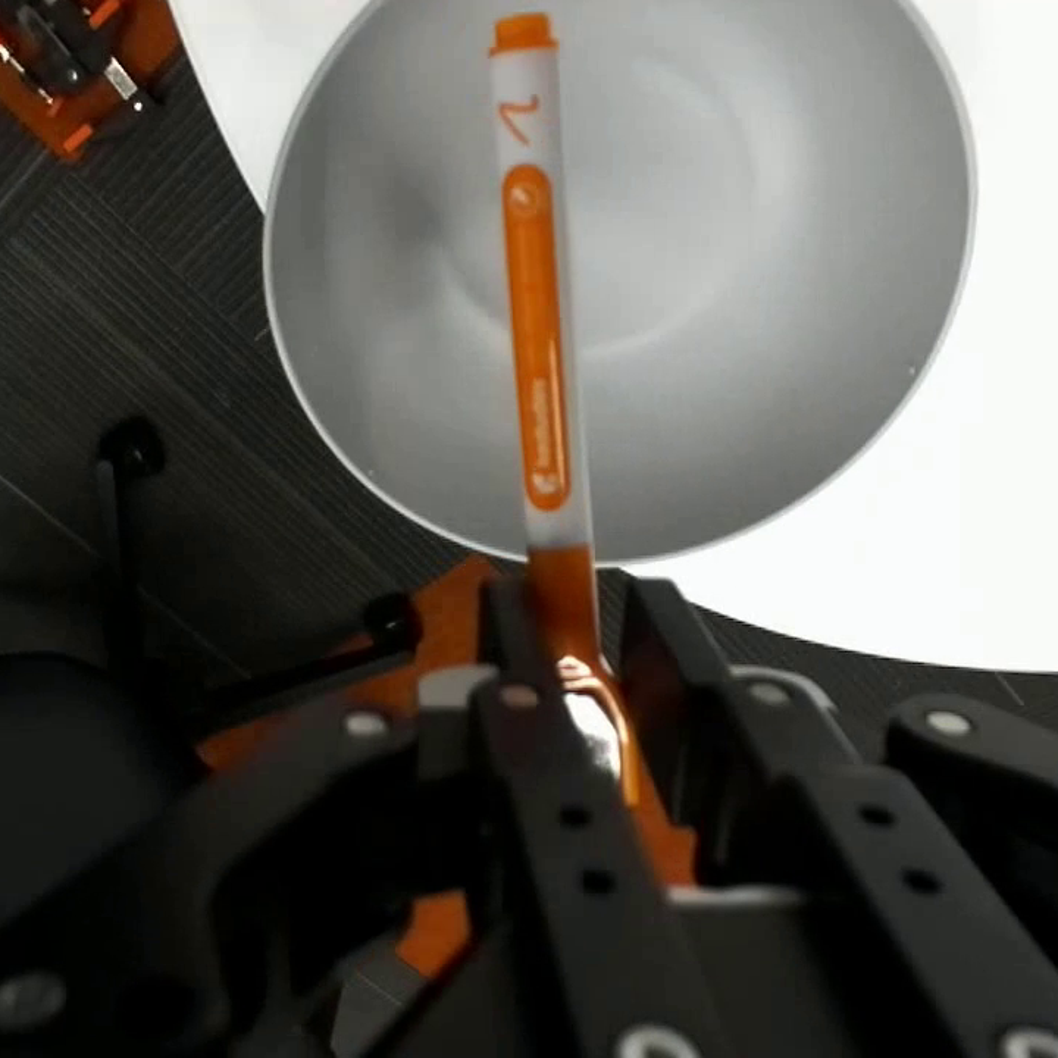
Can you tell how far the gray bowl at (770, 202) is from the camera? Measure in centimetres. Approximately 30.7 cm.
